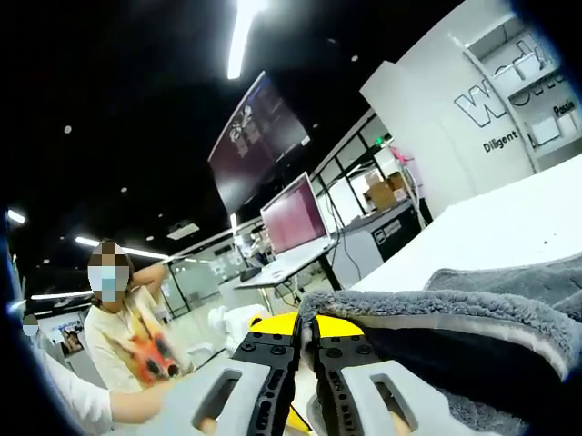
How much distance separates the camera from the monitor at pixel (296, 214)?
Approx. 0.68 metres
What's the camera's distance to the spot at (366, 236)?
Approx. 2.00 metres
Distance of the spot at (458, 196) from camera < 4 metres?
Yes
